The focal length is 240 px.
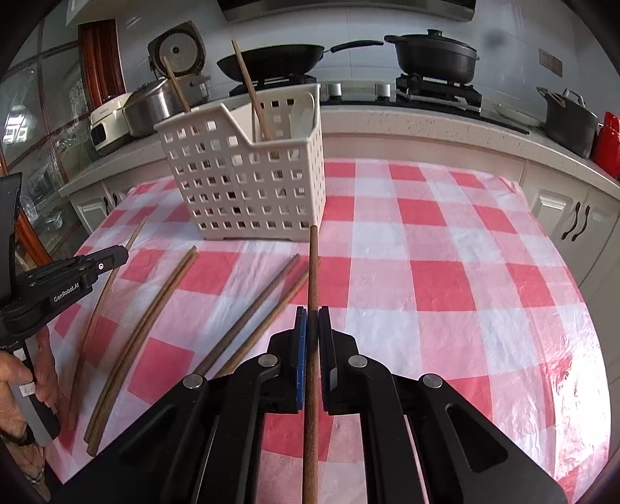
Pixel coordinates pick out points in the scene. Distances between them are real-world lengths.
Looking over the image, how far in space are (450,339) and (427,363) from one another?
0.093 ft

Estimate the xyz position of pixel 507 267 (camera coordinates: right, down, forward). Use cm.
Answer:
(20.6, 1.2, 19.0)

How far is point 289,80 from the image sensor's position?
19.53 inches

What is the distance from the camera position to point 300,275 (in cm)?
21.5

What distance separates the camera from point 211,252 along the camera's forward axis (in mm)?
251

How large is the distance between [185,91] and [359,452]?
969 mm

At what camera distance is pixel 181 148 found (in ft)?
0.602

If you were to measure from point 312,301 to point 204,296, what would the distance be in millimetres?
127

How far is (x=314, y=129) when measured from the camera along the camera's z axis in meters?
0.187

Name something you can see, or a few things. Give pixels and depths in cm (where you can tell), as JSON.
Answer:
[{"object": "red-and-white checked cloth", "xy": [445, 271], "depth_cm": 19.8}, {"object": "lidded black pot", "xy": [434, 54]}, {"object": "dark brown chopstick", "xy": [312, 263]}]

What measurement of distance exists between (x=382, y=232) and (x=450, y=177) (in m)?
0.208

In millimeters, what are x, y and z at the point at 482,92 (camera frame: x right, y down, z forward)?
(713, -680, 623)

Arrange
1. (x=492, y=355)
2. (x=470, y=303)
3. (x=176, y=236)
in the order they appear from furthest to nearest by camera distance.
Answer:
(x=176, y=236)
(x=470, y=303)
(x=492, y=355)

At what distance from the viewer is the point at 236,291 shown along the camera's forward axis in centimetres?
20.8

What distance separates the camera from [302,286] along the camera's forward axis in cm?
20.6

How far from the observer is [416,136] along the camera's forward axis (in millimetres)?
341

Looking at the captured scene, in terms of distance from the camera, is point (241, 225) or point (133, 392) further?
point (241, 225)

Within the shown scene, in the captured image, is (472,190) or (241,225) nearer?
(241,225)
